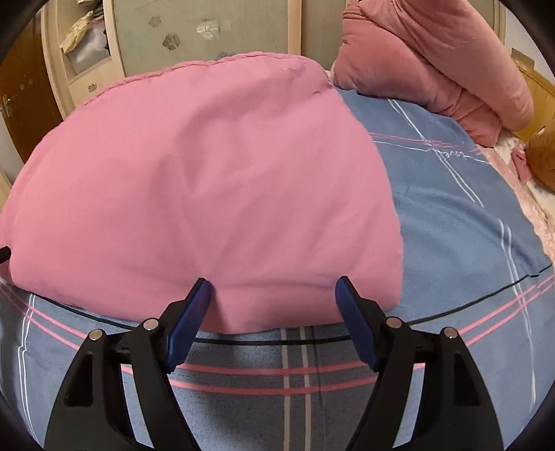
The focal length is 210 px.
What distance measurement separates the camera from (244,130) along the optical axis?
0.481ft

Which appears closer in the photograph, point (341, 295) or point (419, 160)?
point (341, 295)

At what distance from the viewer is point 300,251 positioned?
117mm

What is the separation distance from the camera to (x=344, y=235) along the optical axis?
0.392 ft

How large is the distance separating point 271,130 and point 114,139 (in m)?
0.135

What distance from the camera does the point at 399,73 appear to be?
34.2 cm

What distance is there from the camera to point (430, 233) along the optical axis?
0.172 m

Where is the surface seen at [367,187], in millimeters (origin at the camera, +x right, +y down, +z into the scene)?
(61, -26, 131)

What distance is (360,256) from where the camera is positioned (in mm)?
118

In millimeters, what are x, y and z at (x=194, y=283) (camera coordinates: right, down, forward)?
(-47, 33, 116)

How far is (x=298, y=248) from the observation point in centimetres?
11.7

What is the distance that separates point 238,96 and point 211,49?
29.24 inches

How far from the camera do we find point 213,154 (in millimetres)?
134

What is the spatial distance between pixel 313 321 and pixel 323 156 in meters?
0.108

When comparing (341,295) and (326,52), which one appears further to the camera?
(326,52)

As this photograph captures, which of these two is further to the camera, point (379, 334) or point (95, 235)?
point (95, 235)

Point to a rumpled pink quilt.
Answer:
[434,59]

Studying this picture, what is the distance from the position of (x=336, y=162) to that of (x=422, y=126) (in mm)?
387
